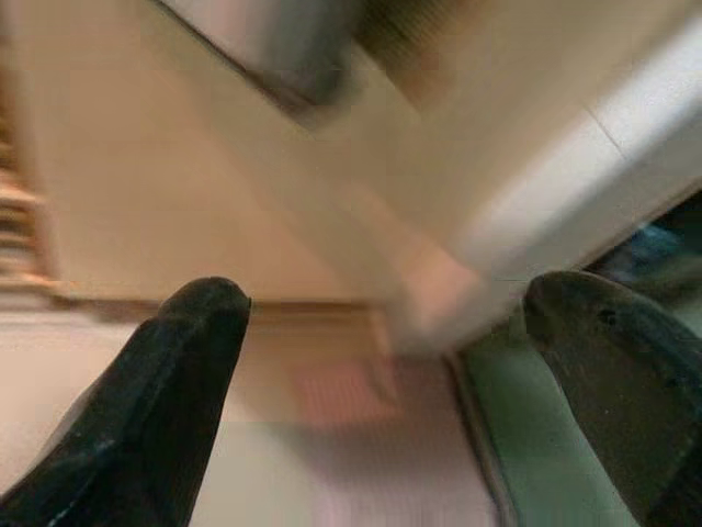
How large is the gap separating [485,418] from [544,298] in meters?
0.870

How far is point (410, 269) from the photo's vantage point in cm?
83.5

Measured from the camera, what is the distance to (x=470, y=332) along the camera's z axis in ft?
3.002

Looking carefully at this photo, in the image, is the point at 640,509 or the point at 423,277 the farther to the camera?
the point at 423,277

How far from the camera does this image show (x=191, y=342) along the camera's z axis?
7.0 centimetres

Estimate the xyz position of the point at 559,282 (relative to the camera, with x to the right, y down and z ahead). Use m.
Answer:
(0.042, 0.005, 0.088)

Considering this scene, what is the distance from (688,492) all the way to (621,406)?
0.56 inches

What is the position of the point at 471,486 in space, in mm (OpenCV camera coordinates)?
(228, 430, 821)

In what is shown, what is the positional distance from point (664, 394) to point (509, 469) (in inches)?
35.61

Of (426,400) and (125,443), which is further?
(426,400)

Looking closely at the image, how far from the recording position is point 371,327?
0.896 meters

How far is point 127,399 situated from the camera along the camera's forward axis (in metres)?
0.059

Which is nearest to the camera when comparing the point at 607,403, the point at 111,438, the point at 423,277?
the point at 111,438

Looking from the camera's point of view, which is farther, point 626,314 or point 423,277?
point 423,277

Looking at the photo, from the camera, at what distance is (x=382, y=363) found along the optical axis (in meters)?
0.865

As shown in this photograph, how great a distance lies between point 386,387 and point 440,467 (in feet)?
0.574

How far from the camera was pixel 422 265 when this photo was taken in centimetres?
81.3

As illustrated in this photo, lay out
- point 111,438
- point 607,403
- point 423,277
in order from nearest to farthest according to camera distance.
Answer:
point 111,438 < point 607,403 < point 423,277

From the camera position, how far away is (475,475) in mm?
833

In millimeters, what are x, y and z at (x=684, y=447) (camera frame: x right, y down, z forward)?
(47, 27, 61)

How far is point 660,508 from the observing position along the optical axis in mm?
66

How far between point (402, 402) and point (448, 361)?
14.9cm

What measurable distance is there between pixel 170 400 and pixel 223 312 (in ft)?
0.082
